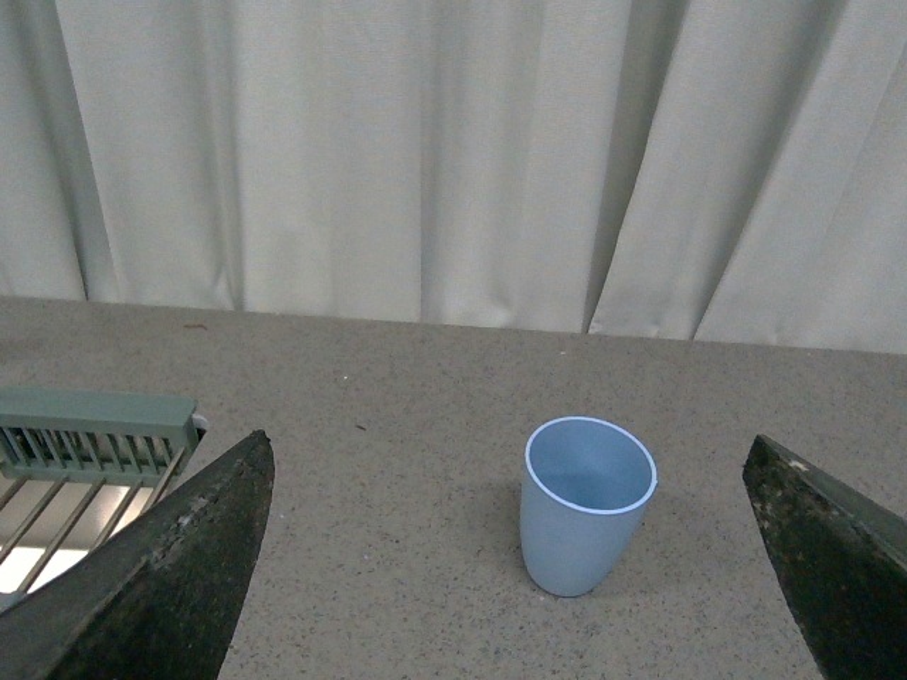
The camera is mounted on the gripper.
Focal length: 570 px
The in-plane displacement between the gripper axis and the blue cup @ (590,480) amounts to 0.09 m to the right and 0.21 m down.
The along-axis distance from the fingertips to the blue cup @ (590,480) works out to 0.21 m.
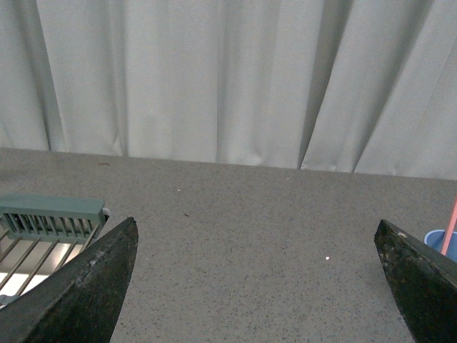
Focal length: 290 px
The in-plane displacement between the gripper axis and the blue cup @ (433,239) amounts to 0.24 m to the right and 0.17 m down.
The along-axis distance from the fingertips to the chopstick @ (450,230) works out to 0.18 m.
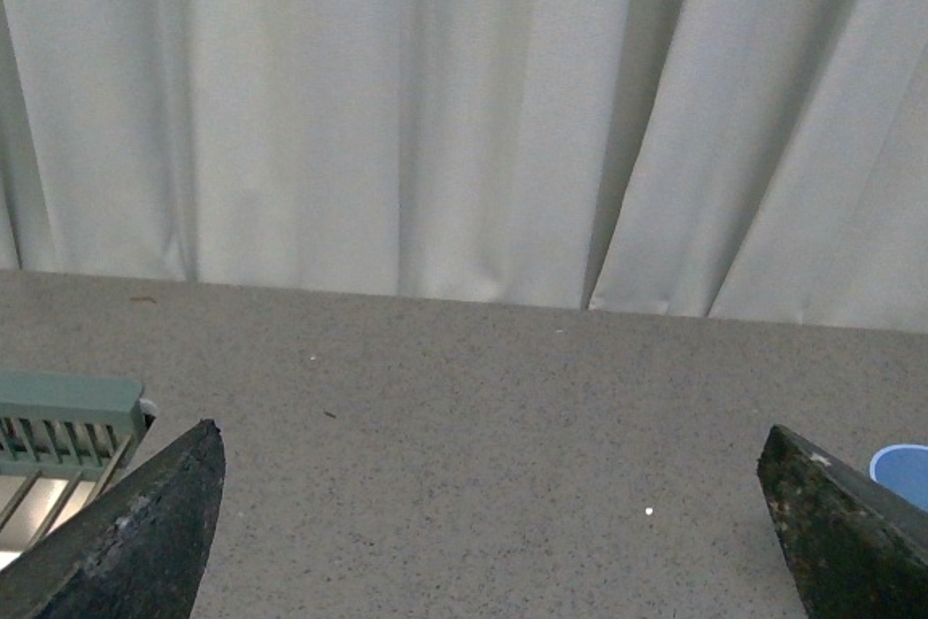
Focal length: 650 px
The in-plane displacement between the gripper axis and the blue cup @ (909,469) amounts to 0.26 m to the right and 0.18 m down.
The along-axis distance from the fingertips to the blue cup @ (909,469) works out to 0.19 m.
